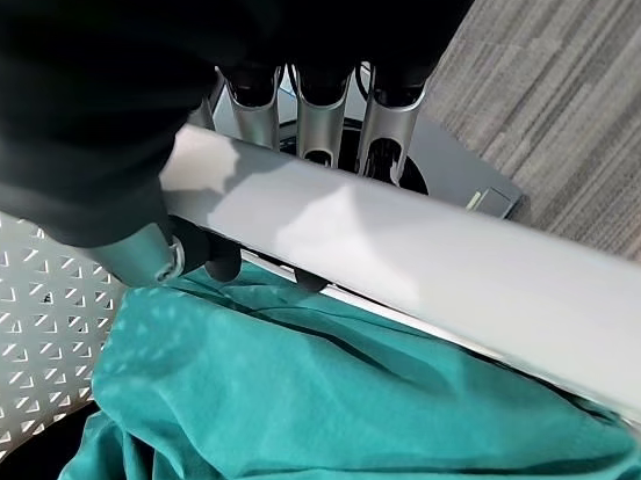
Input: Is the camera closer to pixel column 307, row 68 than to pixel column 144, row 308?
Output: yes
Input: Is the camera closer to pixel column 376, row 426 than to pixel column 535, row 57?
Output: yes
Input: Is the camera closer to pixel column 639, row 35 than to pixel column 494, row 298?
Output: no
